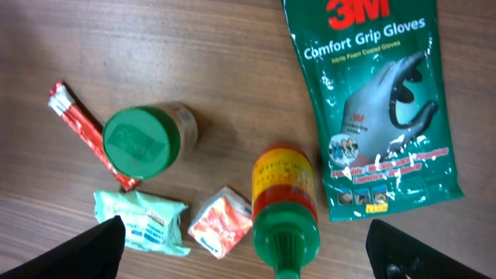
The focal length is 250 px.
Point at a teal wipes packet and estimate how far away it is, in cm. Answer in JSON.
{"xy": [149, 213], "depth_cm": 30.4}
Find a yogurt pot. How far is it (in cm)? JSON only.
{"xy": [150, 132], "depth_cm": 21.9}
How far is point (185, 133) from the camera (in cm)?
25.3
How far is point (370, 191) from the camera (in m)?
0.264
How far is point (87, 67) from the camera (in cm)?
30.1
